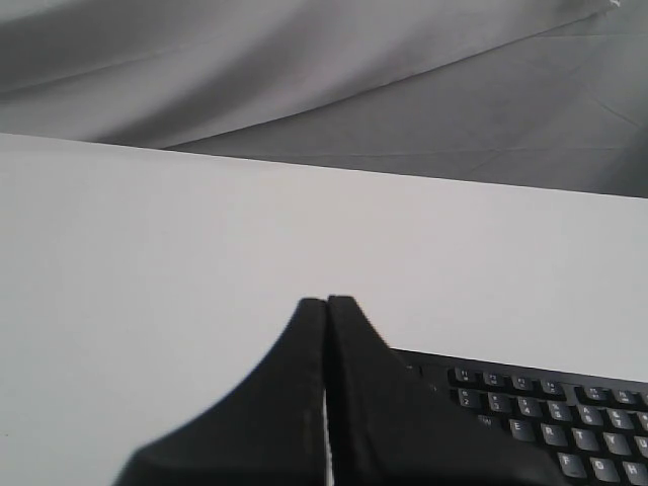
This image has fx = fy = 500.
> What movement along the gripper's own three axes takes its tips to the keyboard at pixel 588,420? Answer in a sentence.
It's 161mm to the right, 151mm down and 145mm forward.
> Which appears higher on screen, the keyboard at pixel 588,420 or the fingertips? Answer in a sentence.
The fingertips are higher in the picture.
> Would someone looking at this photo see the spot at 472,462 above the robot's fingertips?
No.
